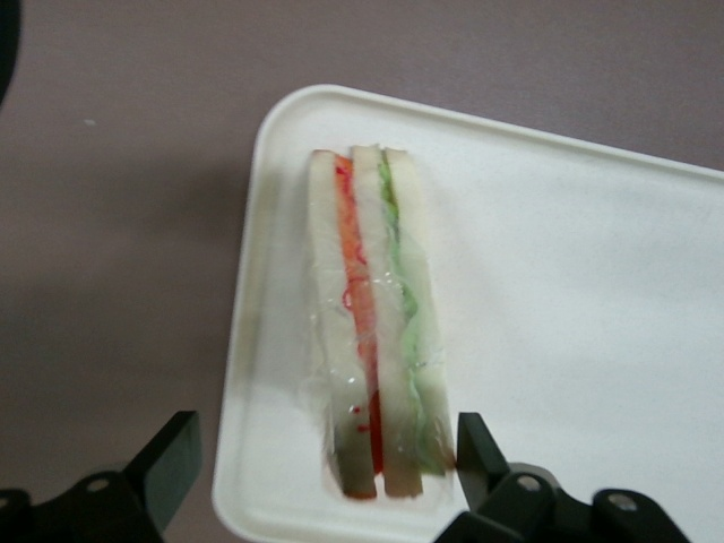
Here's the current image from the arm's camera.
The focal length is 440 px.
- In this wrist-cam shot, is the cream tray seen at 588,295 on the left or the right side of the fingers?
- right
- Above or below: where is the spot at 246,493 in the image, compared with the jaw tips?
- below
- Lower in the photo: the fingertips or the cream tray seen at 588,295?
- the fingertips
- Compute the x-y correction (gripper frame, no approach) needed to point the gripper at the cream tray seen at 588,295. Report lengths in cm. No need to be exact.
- 14cm to the right / 3cm up
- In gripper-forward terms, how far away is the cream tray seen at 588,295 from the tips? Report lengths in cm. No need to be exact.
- approx. 9cm
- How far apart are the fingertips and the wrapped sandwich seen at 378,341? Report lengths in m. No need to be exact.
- approx. 0.04m
